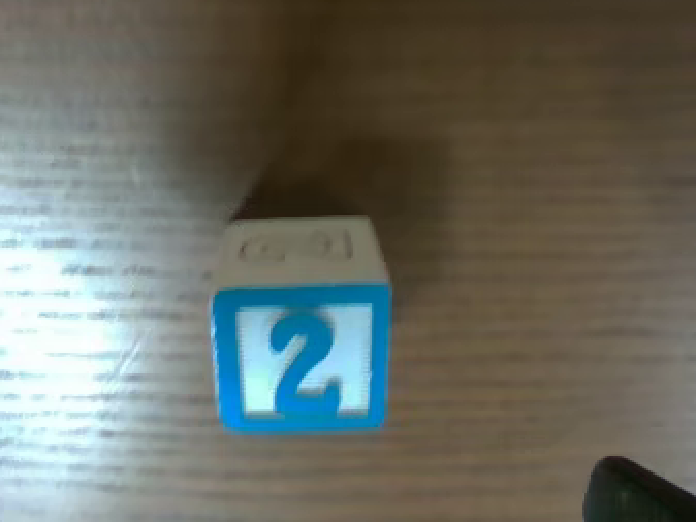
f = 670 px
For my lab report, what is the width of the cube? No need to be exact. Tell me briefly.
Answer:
The cube: about 1 inch.
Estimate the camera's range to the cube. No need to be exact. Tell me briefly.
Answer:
Roughly 4 inches.
